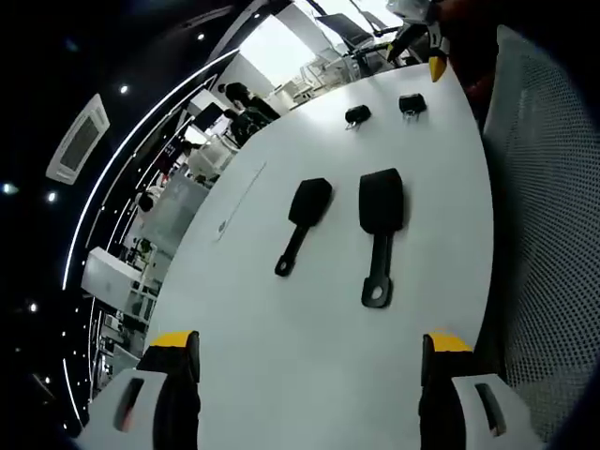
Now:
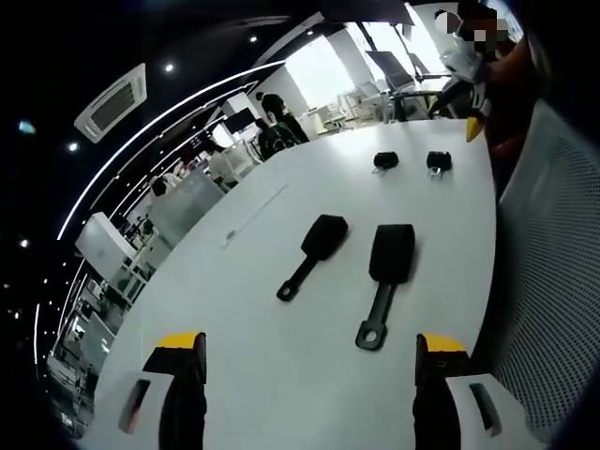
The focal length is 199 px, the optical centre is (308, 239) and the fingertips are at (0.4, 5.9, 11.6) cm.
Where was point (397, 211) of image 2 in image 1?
[378, 160]
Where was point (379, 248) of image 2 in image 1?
[366, 200]
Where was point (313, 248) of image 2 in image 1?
[301, 216]
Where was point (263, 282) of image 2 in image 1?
[259, 262]
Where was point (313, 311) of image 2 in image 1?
[313, 279]
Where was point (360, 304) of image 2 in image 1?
[359, 261]
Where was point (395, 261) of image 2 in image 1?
[386, 210]
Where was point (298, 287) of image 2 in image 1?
[294, 259]
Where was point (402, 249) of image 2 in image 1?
[391, 196]
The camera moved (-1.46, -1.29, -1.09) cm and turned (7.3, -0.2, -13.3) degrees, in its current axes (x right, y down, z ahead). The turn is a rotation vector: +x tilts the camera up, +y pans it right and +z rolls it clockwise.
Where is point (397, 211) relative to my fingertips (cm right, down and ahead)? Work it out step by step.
Match in image 1: (378, 160)
Lens distortion: small
With the camera's turn undone = (378, 160) rotated by (-7.3, 0.2, 13.3) degrees = (389, 205)
Parallax in x = 389 - 397 = -8 px, too small to triangulate
Depth ≈ 29.7 cm
Right of the camera ≈ 14.2 cm
Down from the camera ≈ -4.5 cm
From the fingertips = (right, down, depth) - fingertips = (14.2, -4.5, 29.7) - (0.4, 5.9, 11.6) = (13.8, -10.4, 18.1) cm
Between the fingers? no
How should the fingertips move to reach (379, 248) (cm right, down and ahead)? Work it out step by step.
Match in image 1: (366, 200)
Lens distortion: small
With the camera's turn undone = (366, 200) rotated by (-7.3, 0.2, 13.3) degrees = (370, 240)
Parallax in x = 370 - 379 = -9 px, too small to triangulate
Depth ≈ 23.1 cm
Right of the camera ≈ 8.5 cm
Down from the camera ≈ 1.2 cm
From the fingertips = (right, down, depth) - fingertips = (8.5, 1.2, 23.1) - (0.4, 5.9, 11.6) = (8.1, -4.7, 11.5) cm
Between the fingers? no
